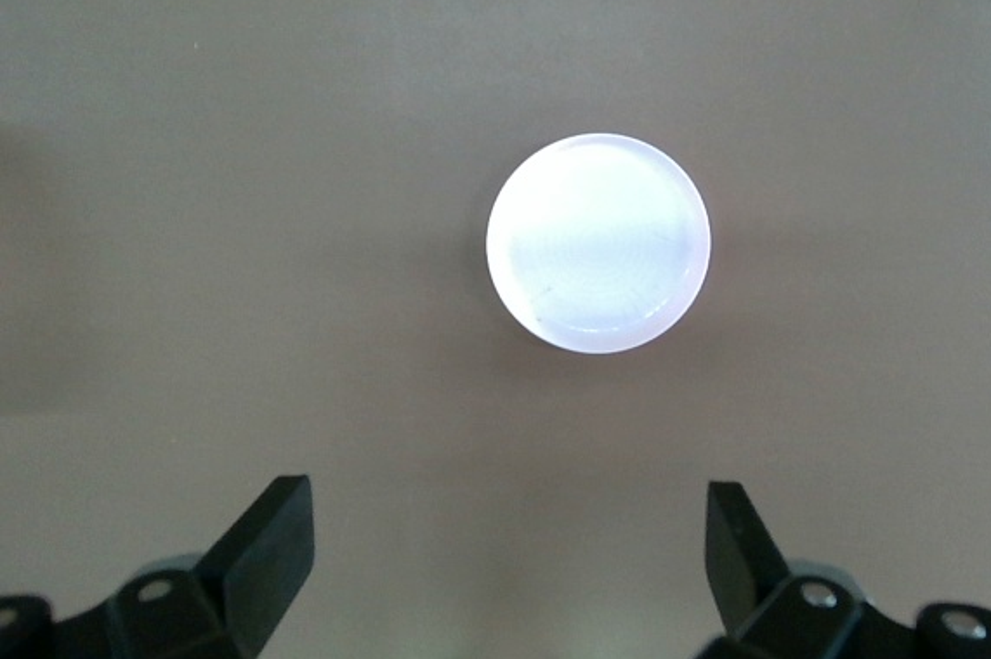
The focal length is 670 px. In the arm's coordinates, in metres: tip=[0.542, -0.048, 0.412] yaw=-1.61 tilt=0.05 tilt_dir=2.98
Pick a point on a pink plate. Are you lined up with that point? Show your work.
Pink plate: at (599, 245)
Going straight down, the gripper lands at: (544, 245)
Offset right in the image ~ 0.046 m
Offset up in the image ~ 0.000 m
Image right, in the arm's axes = (cos(yaw), sin(yaw)) = (cos(-1.61), sin(-1.61)) = (-0.039, -0.999)
Image up, in the arm's axes = (-sin(yaw), cos(yaw)) = (0.999, -0.039)
Move = offset right * image right + offset up * image up = 0.046 * (-0.039, -0.999) + 0.000 * (0.999, -0.039) = (-0.002, -0.046) m
New position = tip + move = (0.542, -0.048) + (-0.002, -0.046) = (0.540, -0.094) m
Length of the move = sqrt((-0.002)**2 + (-0.046)**2) = 0.046 m
Lined up (within 0.02 m)? 0.046 >= 0.02, so no
